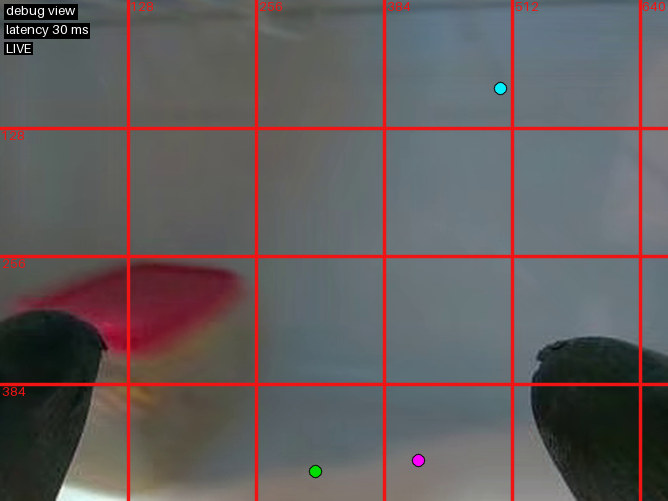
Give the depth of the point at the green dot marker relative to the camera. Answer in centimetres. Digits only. 27.0
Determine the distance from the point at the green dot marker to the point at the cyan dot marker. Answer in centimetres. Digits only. 17.0
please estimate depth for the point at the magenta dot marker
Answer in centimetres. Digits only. 28.1
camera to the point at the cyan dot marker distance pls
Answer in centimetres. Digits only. 29.6
